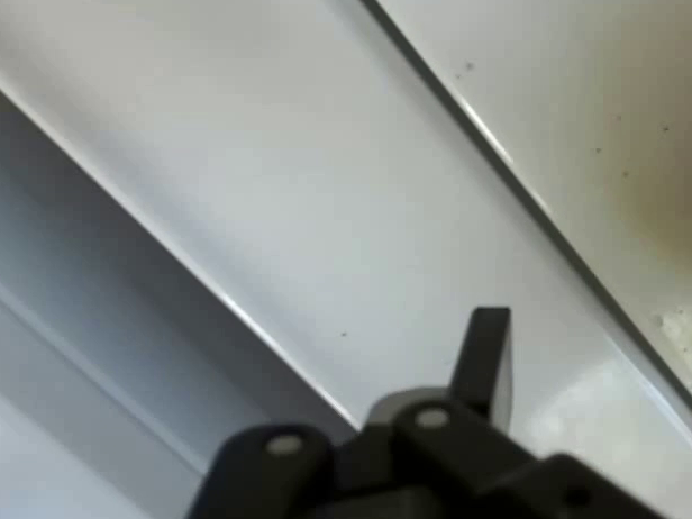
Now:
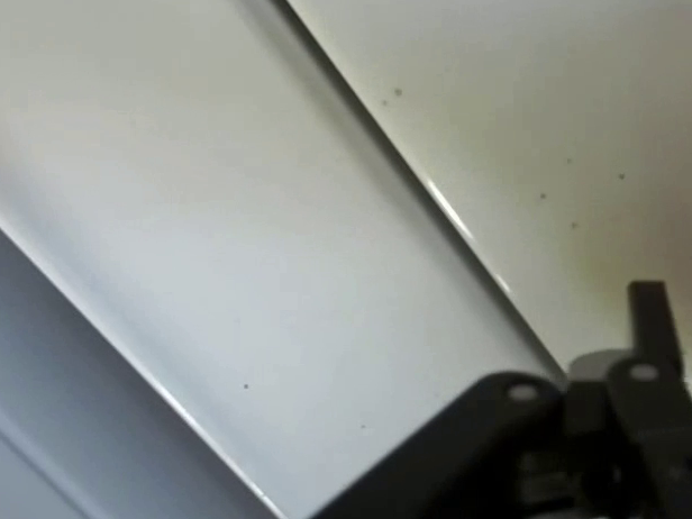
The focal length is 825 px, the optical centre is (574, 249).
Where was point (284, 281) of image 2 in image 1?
[375, 238]
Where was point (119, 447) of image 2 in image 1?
[225, 395]
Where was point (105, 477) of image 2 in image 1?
[211, 423]
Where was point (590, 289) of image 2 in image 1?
[640, 228]
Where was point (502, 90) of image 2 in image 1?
[560, 59]
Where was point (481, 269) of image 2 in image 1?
[545, 217]
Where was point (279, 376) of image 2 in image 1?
[373, 322]
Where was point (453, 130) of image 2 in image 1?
[518, 97]
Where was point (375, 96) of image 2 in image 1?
[450, 70]
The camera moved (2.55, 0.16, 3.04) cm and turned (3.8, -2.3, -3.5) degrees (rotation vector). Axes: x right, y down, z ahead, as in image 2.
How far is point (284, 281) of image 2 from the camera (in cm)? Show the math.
Match in image 1: (375, 238)
Lens distortion: small
Without the rotation = (375, 238) rotated by (-3.8, 2.3, 3.5) degrees = (409, 282)
Shift in x = 409 − 284 = 125 px
Pixels from centre = 409 − 574 = -165 px
Depth = (focal length × move right − pixels from centre × move ahead) / shift = (825 × 2.55 − (-165) × 3.04) / 125 = (2103.75 − (-501.6)) / 125 = 2605.35 / 125 = 20.8 cm
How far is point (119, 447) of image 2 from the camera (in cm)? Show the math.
Match in image 1: (225, 395)
Lens distortion: small
Without the rotation = (225, 395) rotated by (-3.8, 2.3, 3.5) degrees = (249, 429)
Shift in x = 249 − 119 = 130 px
Pixels from centre = 249 − 574 = -325 px
Depth = (focal length × move right − pixels from centre × move ahead) / shift = (825 × 2.55 − (-325) × 3.04) / 130 = (2103.75 − (-988)) / 130 = 3091.75 / 130 = 23.8 cm
